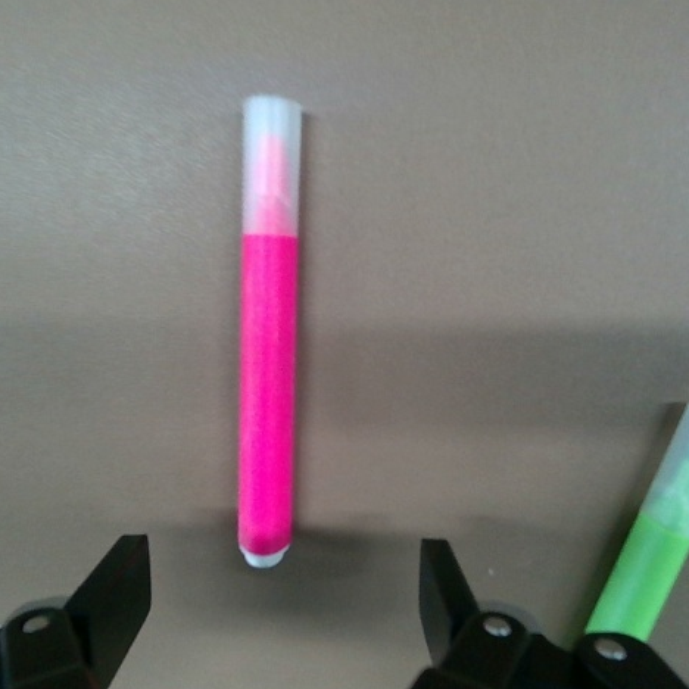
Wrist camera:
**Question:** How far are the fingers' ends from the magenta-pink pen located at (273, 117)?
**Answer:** about 123 mm

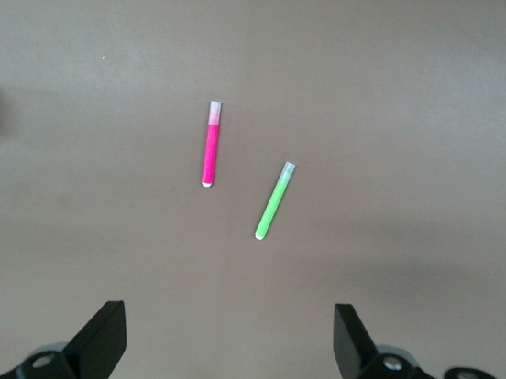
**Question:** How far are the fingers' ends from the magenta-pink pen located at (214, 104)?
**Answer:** about 418 mm

